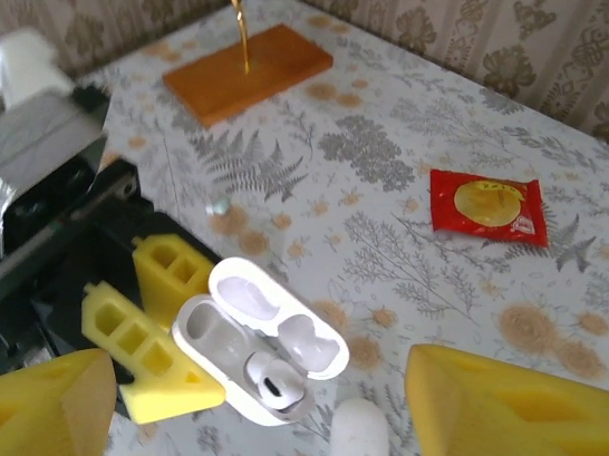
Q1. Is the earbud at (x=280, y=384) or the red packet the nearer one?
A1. the earbud

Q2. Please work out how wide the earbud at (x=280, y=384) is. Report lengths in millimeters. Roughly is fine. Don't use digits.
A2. fourteen millimetres

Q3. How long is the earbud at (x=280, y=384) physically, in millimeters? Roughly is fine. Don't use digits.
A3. twenty-one millimetres

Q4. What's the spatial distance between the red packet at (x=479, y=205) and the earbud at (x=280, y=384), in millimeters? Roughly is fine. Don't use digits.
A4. three hundred fifty-six millimetres

